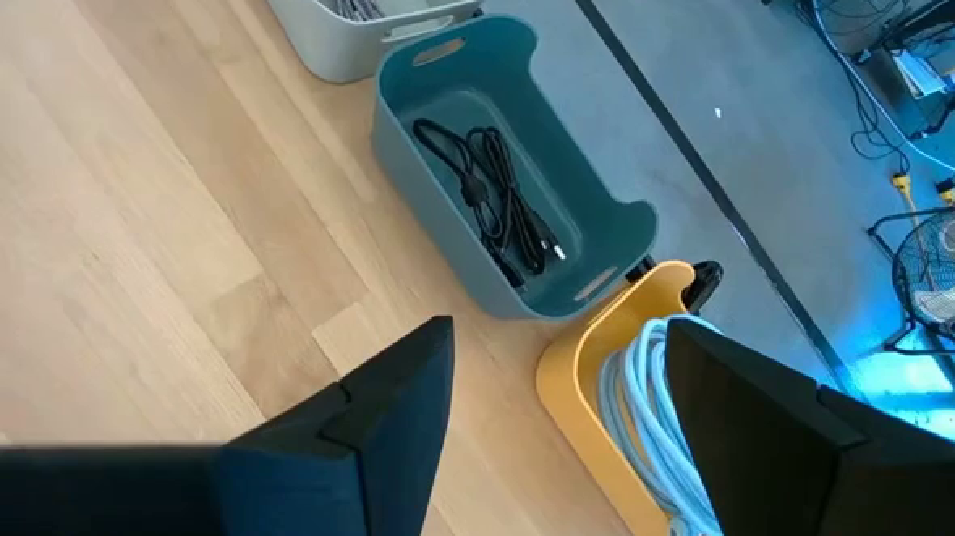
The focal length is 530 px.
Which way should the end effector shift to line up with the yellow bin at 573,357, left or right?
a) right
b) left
a
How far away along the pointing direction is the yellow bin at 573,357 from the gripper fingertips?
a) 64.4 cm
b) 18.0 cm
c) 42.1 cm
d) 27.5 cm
b
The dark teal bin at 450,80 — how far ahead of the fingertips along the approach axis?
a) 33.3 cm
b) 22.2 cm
a
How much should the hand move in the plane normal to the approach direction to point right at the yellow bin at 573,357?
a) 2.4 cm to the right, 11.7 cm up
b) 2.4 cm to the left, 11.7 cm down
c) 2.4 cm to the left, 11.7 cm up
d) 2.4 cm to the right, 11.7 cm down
d
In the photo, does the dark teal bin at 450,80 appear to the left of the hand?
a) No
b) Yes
b
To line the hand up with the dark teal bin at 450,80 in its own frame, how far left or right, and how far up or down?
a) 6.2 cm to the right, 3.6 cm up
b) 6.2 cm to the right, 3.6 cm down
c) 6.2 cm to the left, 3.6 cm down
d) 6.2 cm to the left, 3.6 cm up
d
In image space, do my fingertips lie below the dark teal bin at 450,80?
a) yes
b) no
a
